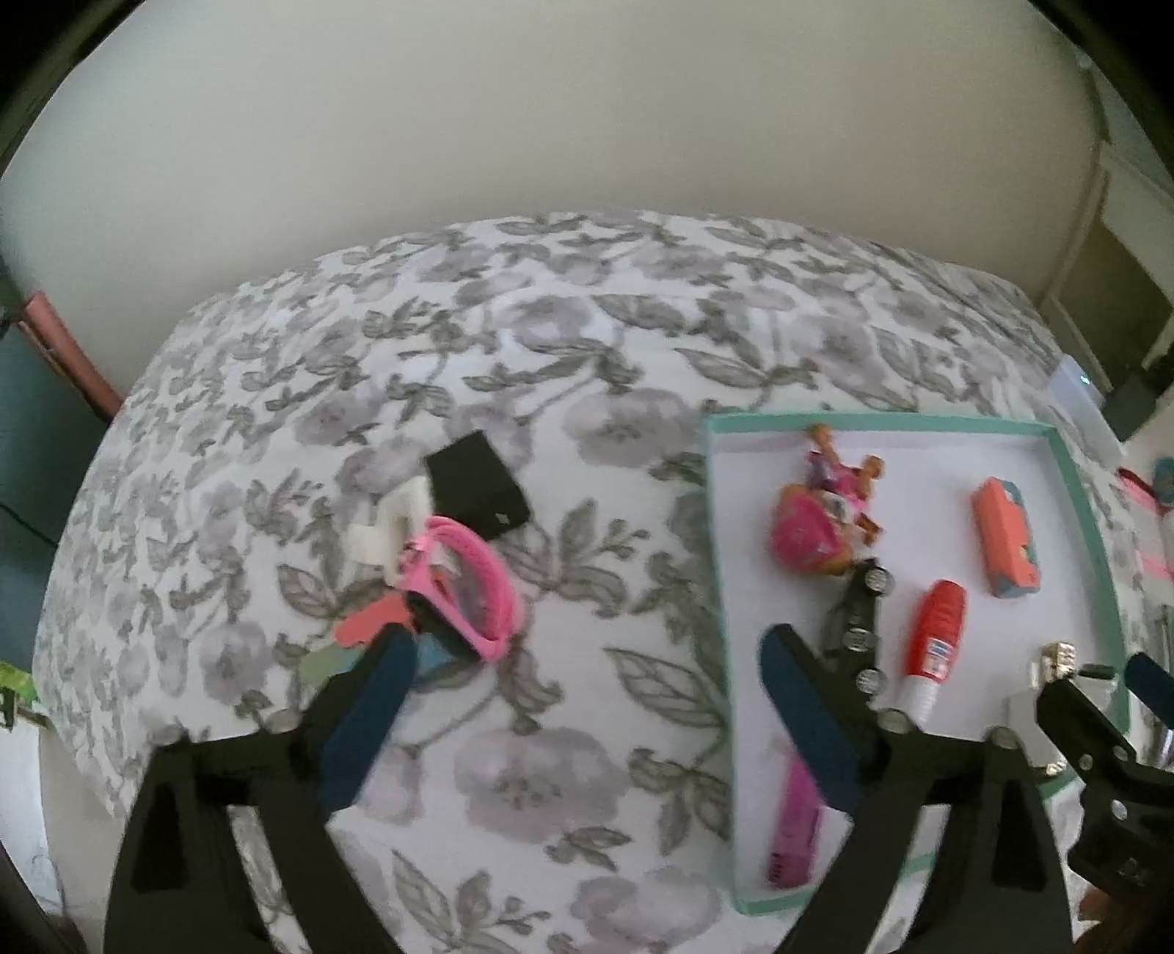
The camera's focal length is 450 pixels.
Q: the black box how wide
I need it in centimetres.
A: around 4cm
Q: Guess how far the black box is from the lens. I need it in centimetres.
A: around 22cm
